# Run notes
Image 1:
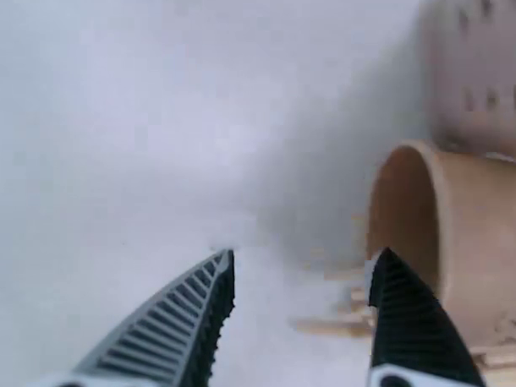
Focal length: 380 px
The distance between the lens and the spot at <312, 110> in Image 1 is 177 mm.
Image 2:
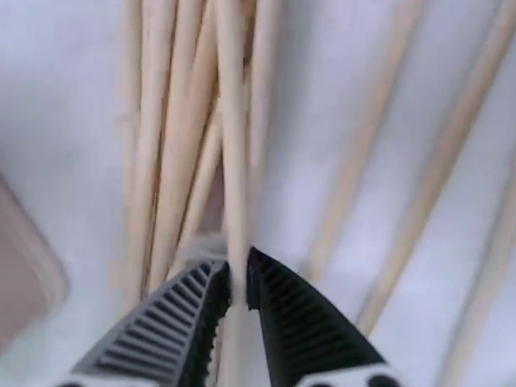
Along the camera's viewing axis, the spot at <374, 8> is 124 mm out.
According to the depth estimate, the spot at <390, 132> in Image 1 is 176 mm from the camera.
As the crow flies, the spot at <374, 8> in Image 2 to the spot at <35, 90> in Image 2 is 120 mm.
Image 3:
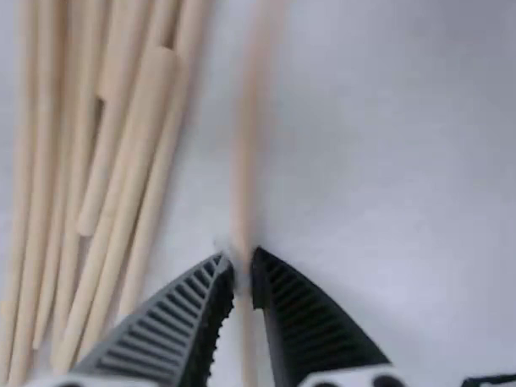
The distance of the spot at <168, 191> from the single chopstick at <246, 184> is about 31 mm.
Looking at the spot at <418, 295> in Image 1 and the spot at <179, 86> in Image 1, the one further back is the spot at <179, 86> in Image 1.
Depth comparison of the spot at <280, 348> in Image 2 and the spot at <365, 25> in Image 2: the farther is the spot at <365, 25> in Image 2.
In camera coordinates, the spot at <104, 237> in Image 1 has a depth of 203 mm.
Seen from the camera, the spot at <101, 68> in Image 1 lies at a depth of 177 mm.
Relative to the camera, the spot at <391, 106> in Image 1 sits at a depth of 173 mm.
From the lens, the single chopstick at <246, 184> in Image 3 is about 139 mm away.
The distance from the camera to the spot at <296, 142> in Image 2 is 142 mm.
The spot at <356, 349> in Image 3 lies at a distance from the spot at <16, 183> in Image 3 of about 139 mm.
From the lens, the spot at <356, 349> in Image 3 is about 91 mm away.
